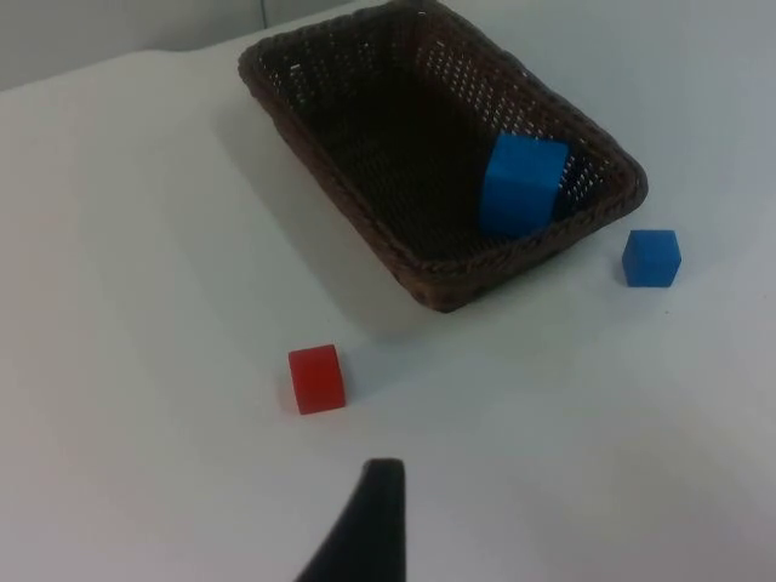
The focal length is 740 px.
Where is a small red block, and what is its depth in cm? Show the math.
Pixel: (319, 387)
Edges: (311, 348), (323, 410)
Apparent size = √((323 - 311)² + (410 - 348)²) = 63 px
Actual size ≈ 3.8 cm
Depth = focal length × actual size / apparent size = 740 × 3.8 / 63 = 44.6 cm
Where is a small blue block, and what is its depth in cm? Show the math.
Pixel: (650, 257)
Edges: (622, 258), (680, 258)
Apparent size = 680 - 622 = 58 px
Actual size ≈ 4.0 cm
Depth = focal length × actual size / apparent size = 740 × 4.0 / 58 = 51.0 cm
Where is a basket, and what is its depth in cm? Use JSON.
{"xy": [392, 97], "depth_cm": 64.8}
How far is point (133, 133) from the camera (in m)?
0.636
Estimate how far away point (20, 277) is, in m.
0.530
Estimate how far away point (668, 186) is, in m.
0.587
